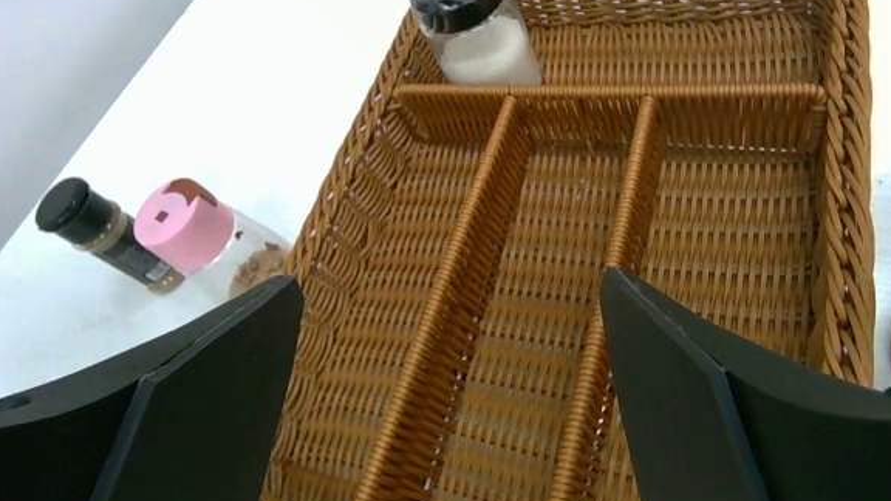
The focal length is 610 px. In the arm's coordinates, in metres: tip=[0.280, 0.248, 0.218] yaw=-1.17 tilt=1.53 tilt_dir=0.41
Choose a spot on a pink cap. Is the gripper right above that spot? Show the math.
Pink cap: at (183, 224)
Where the gripper would land: (577, 440)
Offset right in the image: about -0.201 m
Offset up in the image: about 0.128 m
Image right, in the arm's axes = (cos(yaw), sin(yaw)) = (cos(-1.17), sin(-1.17)) = (0.390, -0.921)
Image up, in the arm's axes = (-sin(yaw), cos(yaw)) = (0.921, 0.390)
Move = offset right * image right + offset up * image up = -0.201 * (0.390, -0.921) + 0.128 * (0.921, 0.390) = (0.039, 0.235) m
Target = tip + move = (0.280, 0.248) + (0.039, 0.235) = (0.319, 0.483) m
Distance to move = sqrt(0.039^2 + 0.235^2) = 0.238 m
Lined up (within 0.02 m)? 0.238 >= 0.02, so no
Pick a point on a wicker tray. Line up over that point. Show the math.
Wicker tray: at (689, 147)
Where the gripper would land: (577, 440)
Offset right in the image: about 0.079 m
Offset up in the image: about 0.171 m
Image right, in the arm's axes = (cos(yaw), sin(yaw)) = (cos(-1.17), sin(-1.17)) = (0.390, -0.921)
Image up, in the arm's axes = (-sin(yaw), cos(yaw)) = (0.921, 0.390)
Move = offset right * image right + offset up * image up = 0.079 * (0.390, -0.921) + 0.171 * (0.921, 0.390) = (0.188, -0.006) m
Target = tip + move = (0.280, 0.248) + (0.188, -0.006) = (0.468, 0.242) m
Distance to move = sqrt(0.188^2 + (-0.006)^2) = 0.188 m
Lined up before the move (within 0.02 m)? 0.188 >= 0.02, so no
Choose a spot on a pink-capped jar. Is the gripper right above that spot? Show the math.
Pink-capped jar: at (225, 251)
Where the gripper would land: (577, 440)
Offset right in the image: about -0.197 m
Offset up in the image: about 0.128 m
Image right, in the arm's axes = (cos(yaw), sin(yaw)) = (cos(-1.17), sin(-1.17)) = (0.390, -0.921)
Image up, in the arm's axes = (-sin(yaw), cos(yaw)) = (0.921, 0.390)
Move = offset right * image right + offset up * image up = -0.197 * (0.390, -0.921) + 0.128 * (0.921, 0.390) = (0.041, 0.231) m
Target = tip + move = (0.280, 0.248) + (0.041, 0.231) = (0.321, 0.479) m
Distance to move = sqrt(0.041^2 + 0.231^2) = 0.235 m
Lined up (within 0.02 m)? 0.235 >= 0.02, so no
